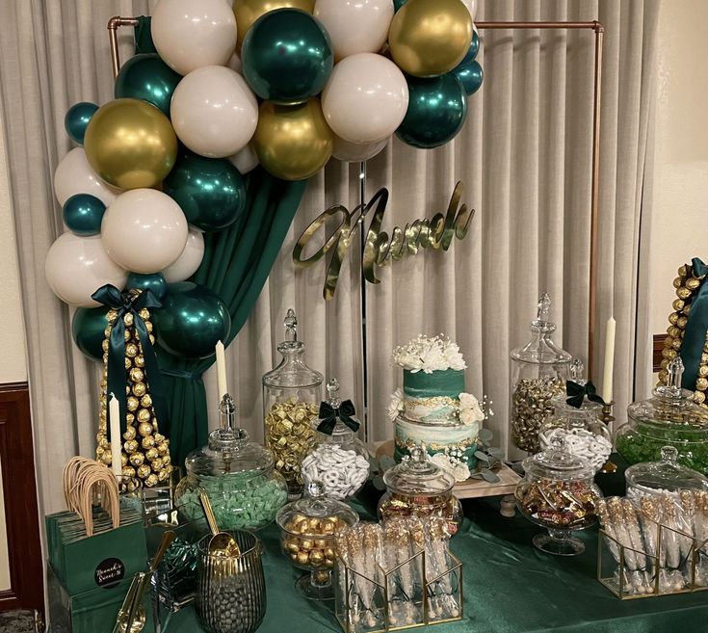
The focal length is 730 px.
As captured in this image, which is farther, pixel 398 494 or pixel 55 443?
pixel 55 443

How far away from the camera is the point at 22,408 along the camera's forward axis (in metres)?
2.15

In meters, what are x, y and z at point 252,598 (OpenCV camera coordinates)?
(-0.17, 0.47, 1.23)

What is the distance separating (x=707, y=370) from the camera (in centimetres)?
191

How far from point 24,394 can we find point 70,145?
75 centimetres

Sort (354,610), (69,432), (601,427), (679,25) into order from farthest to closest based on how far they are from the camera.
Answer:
(679,25), (69,432), (601,427), (354,610)

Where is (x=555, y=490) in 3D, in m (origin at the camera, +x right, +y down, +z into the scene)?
(0.41, 0.36, 1.49)

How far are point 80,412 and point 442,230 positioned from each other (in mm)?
1157

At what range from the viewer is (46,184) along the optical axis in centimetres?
194

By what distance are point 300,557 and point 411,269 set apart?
106 cm

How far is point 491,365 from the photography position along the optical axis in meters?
2.31

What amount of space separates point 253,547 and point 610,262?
158 cm

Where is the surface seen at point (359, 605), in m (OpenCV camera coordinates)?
(0.01, 0.51, 1.28)

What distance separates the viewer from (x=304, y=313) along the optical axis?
2176 mm

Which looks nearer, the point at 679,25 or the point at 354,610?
the point at 354,610

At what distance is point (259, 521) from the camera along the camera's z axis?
1.50 m

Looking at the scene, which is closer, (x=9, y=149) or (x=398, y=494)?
(x=398, y=494)

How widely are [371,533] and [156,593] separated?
385 millimetres

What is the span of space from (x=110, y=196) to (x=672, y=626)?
1498mm

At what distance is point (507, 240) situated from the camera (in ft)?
7.38

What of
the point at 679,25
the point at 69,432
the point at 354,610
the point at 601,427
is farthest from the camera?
the point at 679,25

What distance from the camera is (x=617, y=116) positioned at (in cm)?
228

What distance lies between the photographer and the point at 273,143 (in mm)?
1684
